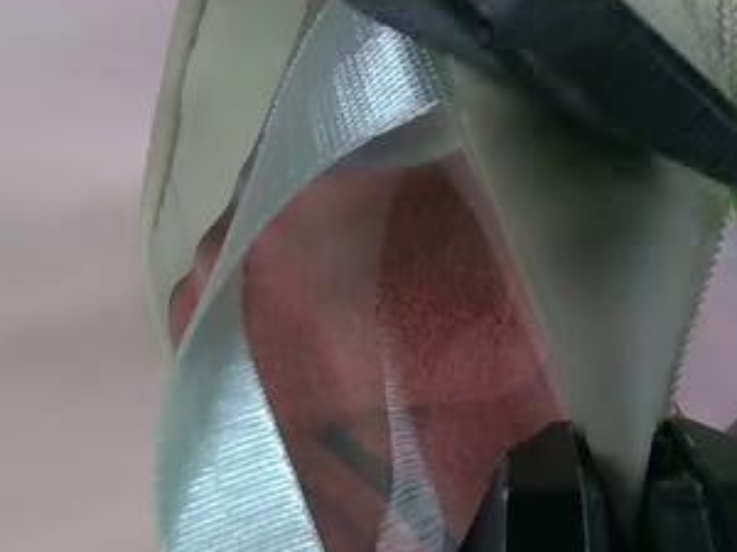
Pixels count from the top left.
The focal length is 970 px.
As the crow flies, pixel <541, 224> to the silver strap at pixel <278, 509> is 5.7 centimetres.
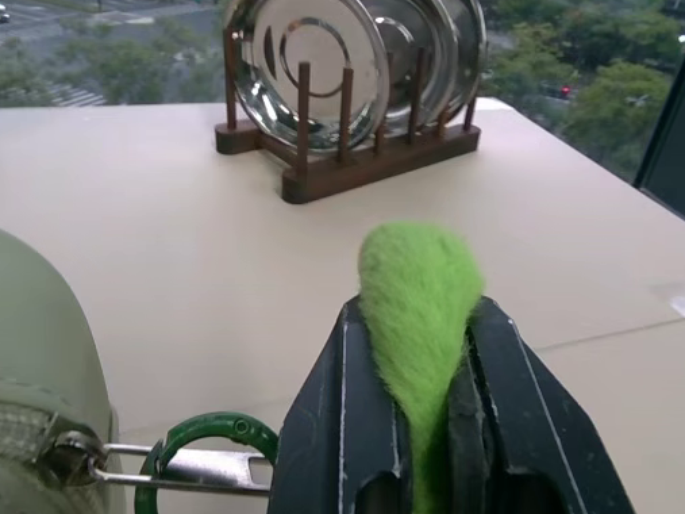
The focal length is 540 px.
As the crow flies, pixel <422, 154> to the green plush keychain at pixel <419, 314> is 40.9 centimetres.
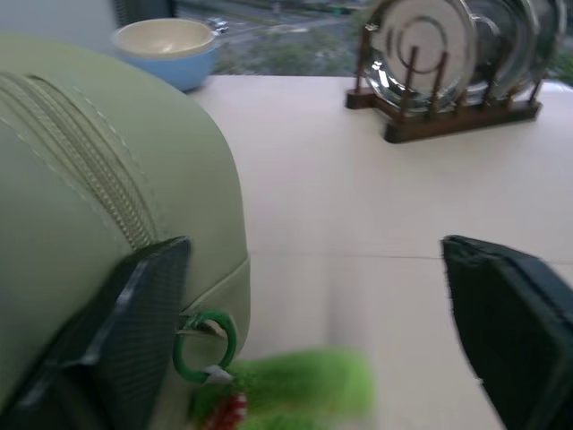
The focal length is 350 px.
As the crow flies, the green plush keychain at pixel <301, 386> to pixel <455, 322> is 9.1 centimetres.
